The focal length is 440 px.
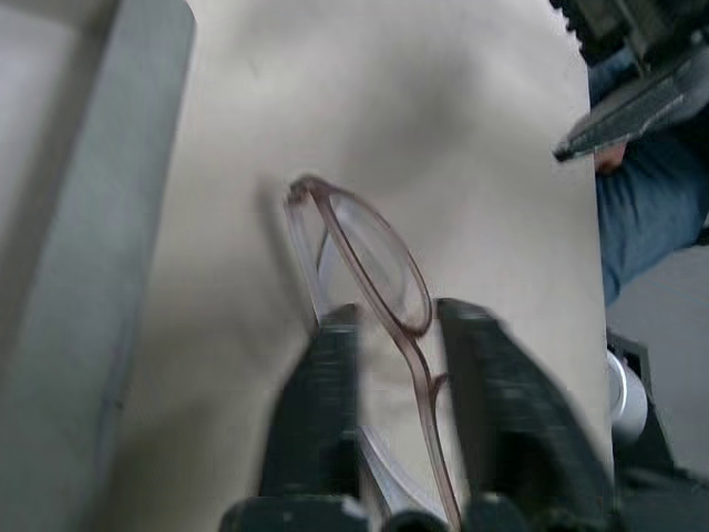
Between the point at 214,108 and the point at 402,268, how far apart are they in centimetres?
8.8

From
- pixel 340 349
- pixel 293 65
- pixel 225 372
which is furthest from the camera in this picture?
pixel 293 65

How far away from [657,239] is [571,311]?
627 mm

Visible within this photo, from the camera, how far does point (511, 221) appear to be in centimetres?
19.7

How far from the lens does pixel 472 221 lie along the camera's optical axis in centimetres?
18.6

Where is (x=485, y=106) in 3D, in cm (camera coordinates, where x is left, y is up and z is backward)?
(-6.6, 8.1, -21.7)

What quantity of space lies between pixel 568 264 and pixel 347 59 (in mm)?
137

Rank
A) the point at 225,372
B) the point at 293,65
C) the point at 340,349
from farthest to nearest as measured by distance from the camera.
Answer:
the point at 293,65, the point at 225,372, the point at 340,349

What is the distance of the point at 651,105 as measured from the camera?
11.7cm

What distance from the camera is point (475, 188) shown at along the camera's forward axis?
19.4cm

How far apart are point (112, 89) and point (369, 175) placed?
0.301 ft

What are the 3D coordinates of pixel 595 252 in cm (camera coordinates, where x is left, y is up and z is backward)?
(-12.0, 0.8, -21.5)

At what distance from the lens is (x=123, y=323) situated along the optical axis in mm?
97

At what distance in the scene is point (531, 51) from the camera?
253 millimetres

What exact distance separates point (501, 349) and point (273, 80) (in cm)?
13.7

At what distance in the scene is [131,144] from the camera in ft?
0.353

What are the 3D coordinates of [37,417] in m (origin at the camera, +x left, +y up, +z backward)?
(0.061, -0.029, -0.084)

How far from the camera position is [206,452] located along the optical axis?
115 millimetres

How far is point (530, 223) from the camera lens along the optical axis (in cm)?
20.2

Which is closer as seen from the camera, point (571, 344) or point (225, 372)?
point (225, 372)

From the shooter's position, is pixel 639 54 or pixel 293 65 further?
pixel 293 65

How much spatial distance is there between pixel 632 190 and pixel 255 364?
747mm
